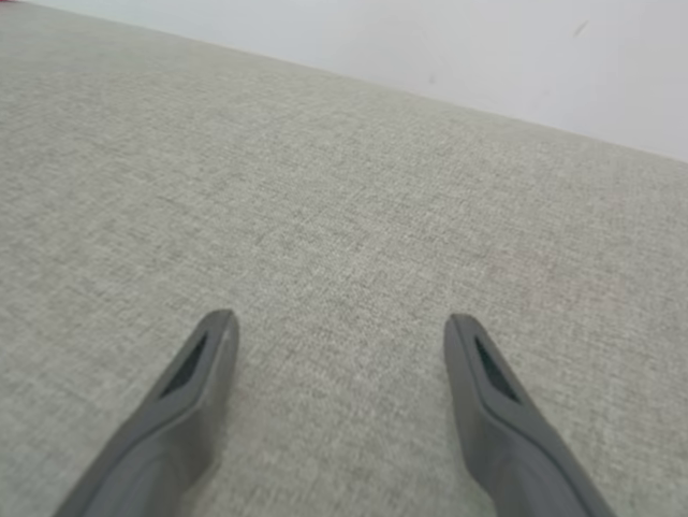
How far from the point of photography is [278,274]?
14.4 centimetres

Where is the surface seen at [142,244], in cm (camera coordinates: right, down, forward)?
(-5.8, -0.4, 15.1)

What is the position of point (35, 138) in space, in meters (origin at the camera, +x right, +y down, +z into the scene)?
(-0.115, -0.045, 0.195)

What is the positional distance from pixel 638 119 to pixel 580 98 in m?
0.052

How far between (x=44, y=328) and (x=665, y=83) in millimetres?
474

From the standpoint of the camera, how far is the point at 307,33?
1.774ft

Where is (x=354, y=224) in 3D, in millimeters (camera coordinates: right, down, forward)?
(3, -11, 165)

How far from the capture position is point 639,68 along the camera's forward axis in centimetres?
42.4

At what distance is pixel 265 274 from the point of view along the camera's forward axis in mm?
143

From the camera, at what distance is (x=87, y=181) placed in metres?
0.176

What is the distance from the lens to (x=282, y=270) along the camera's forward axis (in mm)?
146

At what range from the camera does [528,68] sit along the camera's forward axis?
464 millimetres

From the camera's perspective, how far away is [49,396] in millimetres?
103

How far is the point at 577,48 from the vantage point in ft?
1.430
